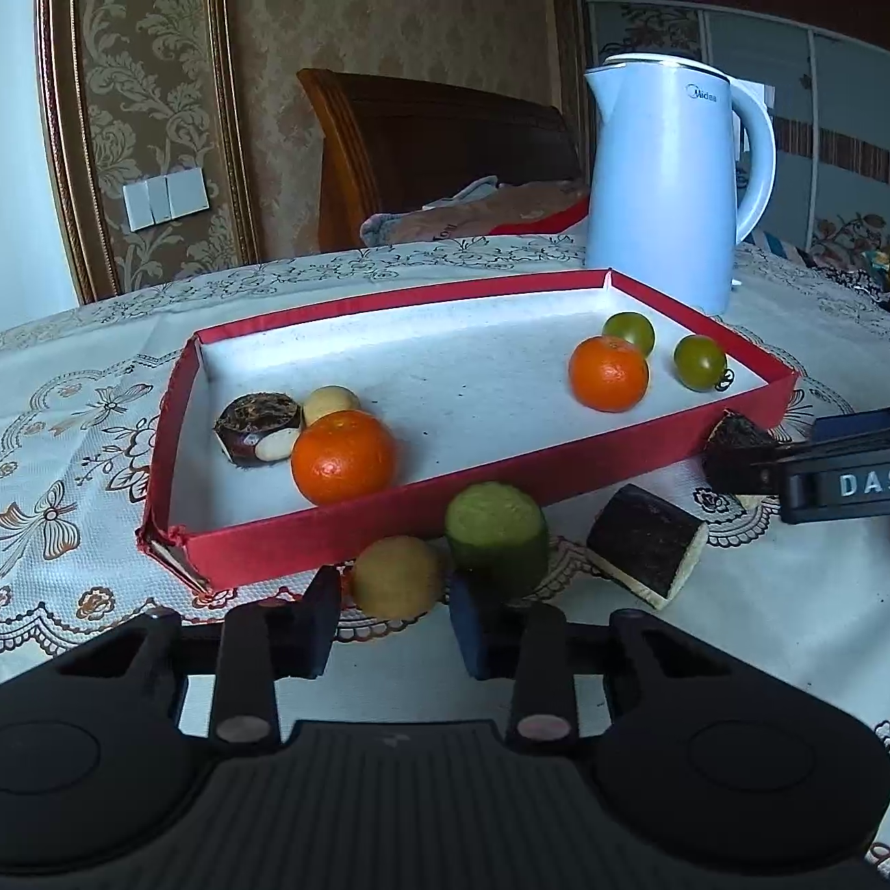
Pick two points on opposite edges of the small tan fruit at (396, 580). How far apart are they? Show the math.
Physical size ≈ 2.6 cm
Endpoints: (394, 537), (399, 619)
Size in the image = √((399 − 394)² + (619 − 537)²) = 82 px
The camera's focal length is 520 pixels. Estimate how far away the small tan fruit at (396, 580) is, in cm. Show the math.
Depth = focal length × physical size ÷ size in the image = 520 × 2.6 ÷ 82 = 16.5 cm
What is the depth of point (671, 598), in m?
0.15
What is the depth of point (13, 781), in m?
0.04
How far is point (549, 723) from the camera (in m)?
0.06
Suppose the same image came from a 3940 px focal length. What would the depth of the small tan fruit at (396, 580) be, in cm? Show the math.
Depth = focal length × physical size ÷ size in the image = 3940 × 2.6 ÷ 82 = 124.9 cm
